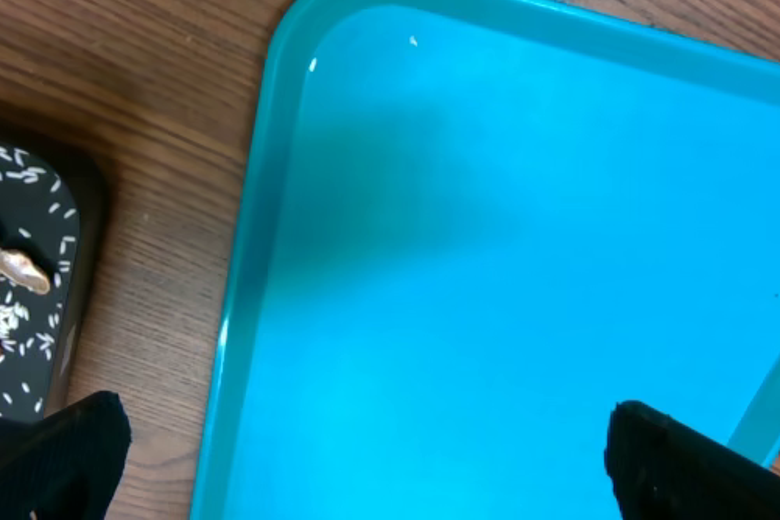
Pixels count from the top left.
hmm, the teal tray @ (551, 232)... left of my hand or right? Right.
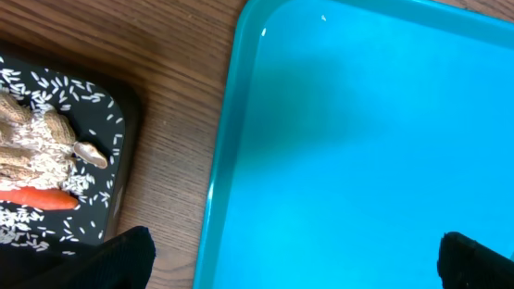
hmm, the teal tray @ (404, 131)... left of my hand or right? Right.
